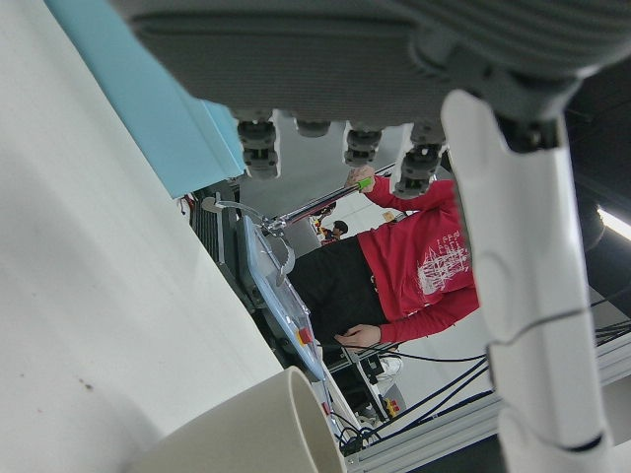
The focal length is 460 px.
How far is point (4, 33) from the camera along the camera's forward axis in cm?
33.2

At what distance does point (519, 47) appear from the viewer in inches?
2.42

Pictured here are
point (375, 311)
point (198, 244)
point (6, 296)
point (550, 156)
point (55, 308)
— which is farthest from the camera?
point (375, 311)

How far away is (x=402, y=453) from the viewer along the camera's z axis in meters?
0.754

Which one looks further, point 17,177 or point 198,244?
point 198,244

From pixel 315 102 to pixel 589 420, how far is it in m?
0.076

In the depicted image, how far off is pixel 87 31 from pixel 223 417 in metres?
0.402

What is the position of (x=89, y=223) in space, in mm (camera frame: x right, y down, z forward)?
(-165, -8, 330)

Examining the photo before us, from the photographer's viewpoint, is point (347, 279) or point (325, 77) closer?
point (325, 77)

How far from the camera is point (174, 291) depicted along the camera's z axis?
16.50 inches

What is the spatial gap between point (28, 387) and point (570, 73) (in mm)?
244

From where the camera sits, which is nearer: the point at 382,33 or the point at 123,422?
the point at 382,33

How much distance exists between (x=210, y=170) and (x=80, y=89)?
147 millimetres

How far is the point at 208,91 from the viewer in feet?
0.289

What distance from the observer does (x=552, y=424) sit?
3.16 inches

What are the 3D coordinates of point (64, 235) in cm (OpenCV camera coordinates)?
(-16.3, 0.0, 29.4)

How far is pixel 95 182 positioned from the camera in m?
0.366

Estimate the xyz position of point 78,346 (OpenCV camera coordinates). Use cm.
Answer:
(-13.6, 6.4, 25.9)

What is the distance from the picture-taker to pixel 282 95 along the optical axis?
0.289 feet

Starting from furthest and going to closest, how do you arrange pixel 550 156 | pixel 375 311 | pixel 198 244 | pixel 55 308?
pixel 375 311
pixel 198 244
pixel 55 308
pixel 550 156

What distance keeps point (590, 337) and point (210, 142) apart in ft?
1.490

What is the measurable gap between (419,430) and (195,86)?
774 millimetres

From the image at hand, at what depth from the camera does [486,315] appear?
0.085 meters
